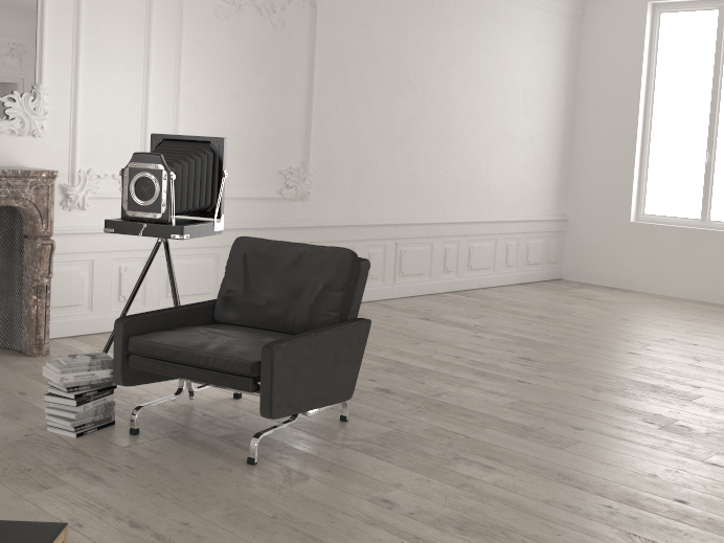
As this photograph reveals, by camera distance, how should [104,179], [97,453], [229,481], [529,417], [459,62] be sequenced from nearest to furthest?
1. [229,481]
2. [97,453]
3. [529,417]
4. [104,179]
5. [459,62]

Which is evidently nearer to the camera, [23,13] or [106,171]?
[23,13]

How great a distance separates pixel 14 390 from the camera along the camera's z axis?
17.7 ft

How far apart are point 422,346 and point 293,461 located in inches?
114

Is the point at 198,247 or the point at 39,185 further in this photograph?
the point at 198,247

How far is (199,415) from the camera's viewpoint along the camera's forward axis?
511 centimetres

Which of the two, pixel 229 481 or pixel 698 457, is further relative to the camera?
pixel 698 457

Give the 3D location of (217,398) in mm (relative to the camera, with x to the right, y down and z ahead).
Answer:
(-848, 739, 5484)

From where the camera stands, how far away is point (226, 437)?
476cm

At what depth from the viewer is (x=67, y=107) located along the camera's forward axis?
6.62m

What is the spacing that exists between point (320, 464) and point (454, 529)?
2.96ft

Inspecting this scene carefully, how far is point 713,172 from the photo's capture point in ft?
34.5

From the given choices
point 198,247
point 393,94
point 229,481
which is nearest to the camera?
point 229,481

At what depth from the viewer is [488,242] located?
10.6m

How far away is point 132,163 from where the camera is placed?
525 centimetres

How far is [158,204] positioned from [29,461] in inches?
63.1

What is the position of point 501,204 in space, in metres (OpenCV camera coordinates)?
(1.62, -0.78, 10.66)

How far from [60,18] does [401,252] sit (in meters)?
4.23

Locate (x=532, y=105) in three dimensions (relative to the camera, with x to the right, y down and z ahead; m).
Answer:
(2.02, -1.98, 10.86)

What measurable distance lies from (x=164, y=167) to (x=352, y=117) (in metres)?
3.76

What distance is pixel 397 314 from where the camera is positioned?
28.2 feet

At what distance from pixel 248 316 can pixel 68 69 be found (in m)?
2.67

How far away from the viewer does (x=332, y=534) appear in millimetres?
3666
